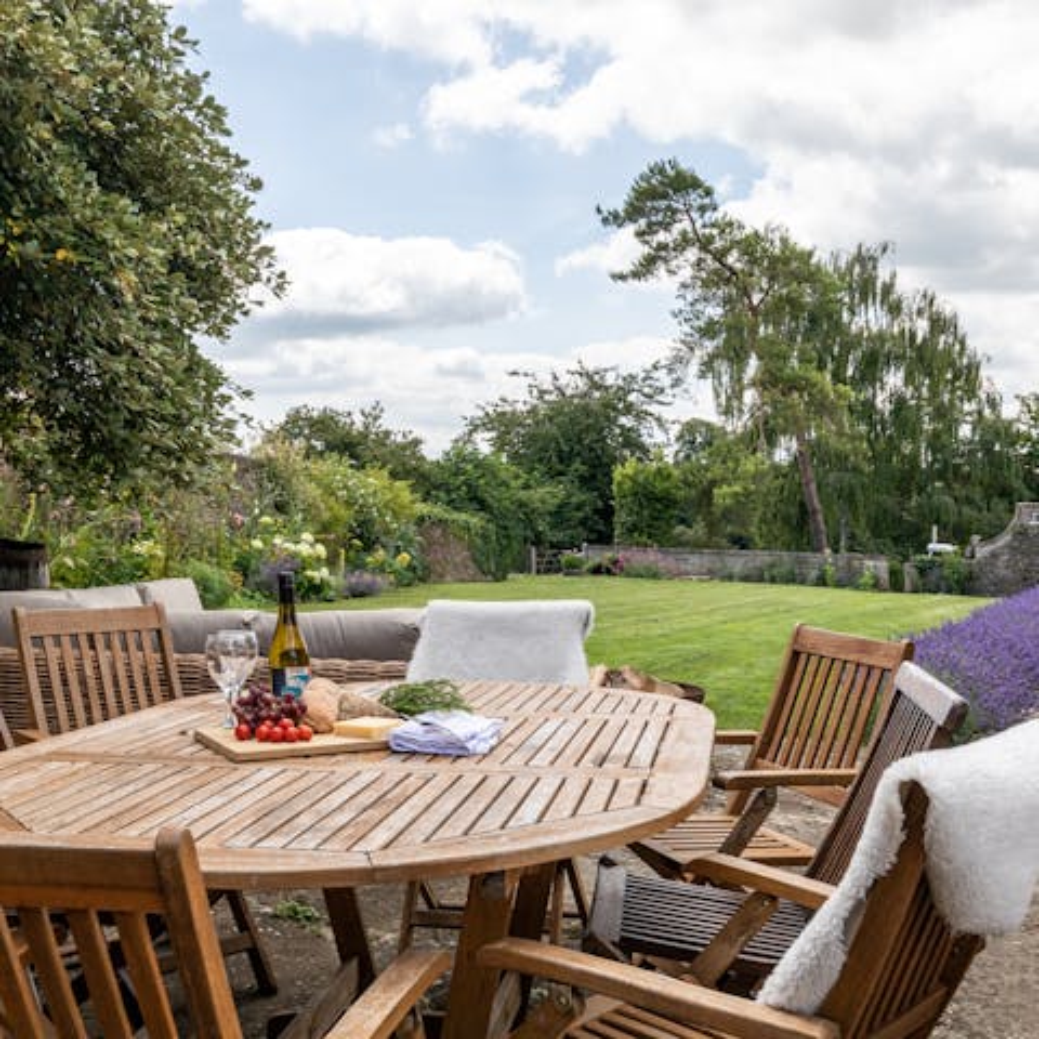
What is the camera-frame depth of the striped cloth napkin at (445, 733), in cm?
262.3
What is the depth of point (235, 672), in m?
2.830
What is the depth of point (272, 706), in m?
2.652
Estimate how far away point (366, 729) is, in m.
2.693
